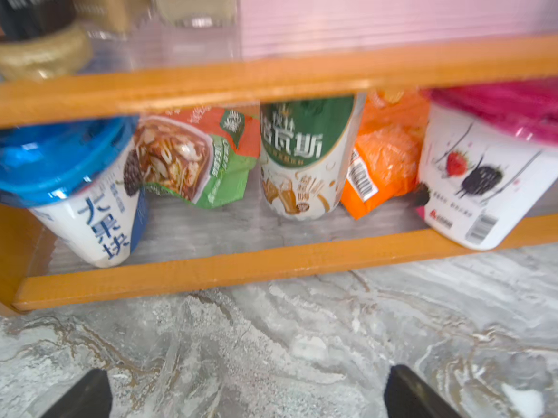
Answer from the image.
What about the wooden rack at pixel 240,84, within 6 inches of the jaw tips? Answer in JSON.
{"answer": true}
